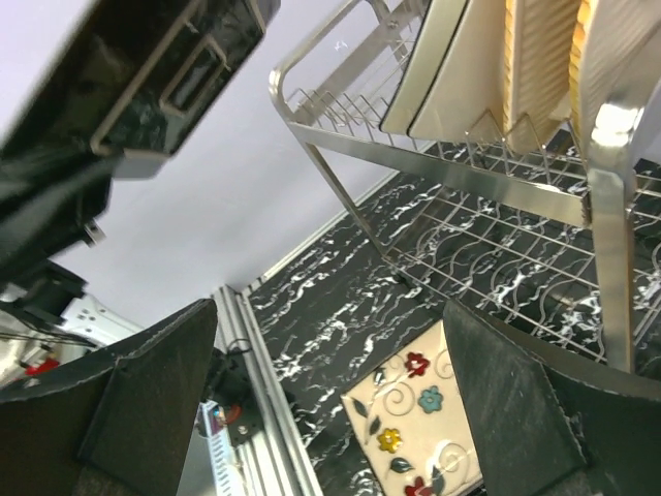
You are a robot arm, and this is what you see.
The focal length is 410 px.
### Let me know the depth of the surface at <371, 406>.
23.7 in

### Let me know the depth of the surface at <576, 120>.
9.5 in

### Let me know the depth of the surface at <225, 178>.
33.7 in

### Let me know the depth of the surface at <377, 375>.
25.0 in

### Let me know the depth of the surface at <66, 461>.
2.6 in

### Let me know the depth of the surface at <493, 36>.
9.5 in

